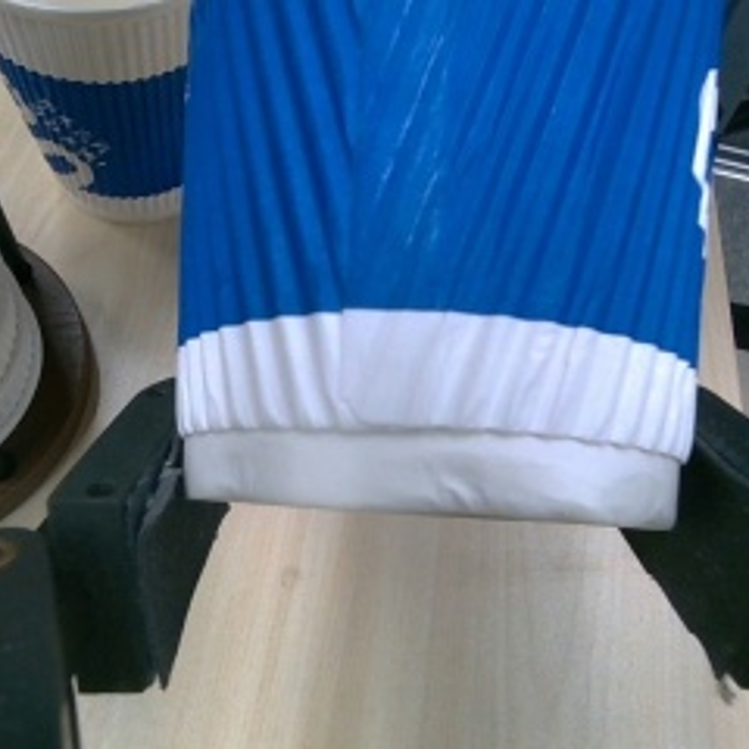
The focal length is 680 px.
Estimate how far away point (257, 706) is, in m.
0.180
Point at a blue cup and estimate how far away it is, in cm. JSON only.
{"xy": [441, 188], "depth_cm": 6.1}
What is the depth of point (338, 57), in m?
0.061
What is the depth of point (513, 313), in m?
0.062
